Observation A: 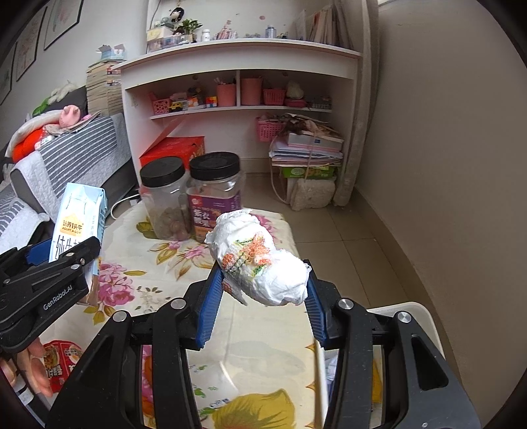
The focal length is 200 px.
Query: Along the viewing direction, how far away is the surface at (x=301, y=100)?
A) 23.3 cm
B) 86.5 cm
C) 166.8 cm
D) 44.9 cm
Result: B) 86.5 cm
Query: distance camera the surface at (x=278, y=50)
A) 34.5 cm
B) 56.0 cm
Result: B) 56.0 cm
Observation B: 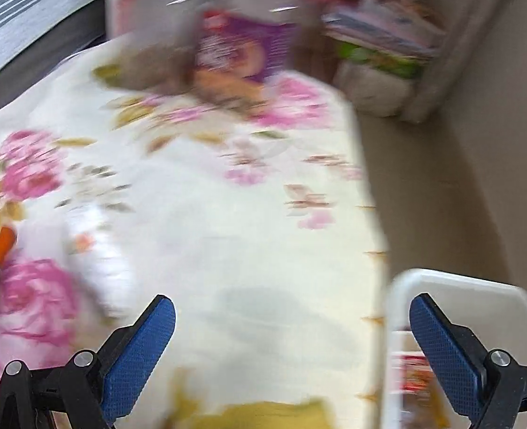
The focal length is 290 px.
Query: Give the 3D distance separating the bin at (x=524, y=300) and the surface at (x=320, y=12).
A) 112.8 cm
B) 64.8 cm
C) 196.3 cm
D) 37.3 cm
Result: A) 112.8 cm
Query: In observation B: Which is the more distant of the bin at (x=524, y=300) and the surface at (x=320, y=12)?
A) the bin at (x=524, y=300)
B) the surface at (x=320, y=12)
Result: B) the surface at (x=320, y=12)
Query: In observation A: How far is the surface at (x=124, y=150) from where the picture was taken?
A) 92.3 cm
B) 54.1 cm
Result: A) 92.3 cm
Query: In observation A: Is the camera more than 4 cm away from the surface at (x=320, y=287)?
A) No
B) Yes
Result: B) Yes
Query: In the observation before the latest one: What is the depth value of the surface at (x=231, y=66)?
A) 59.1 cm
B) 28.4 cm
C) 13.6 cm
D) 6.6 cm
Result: A) 59.1 cm
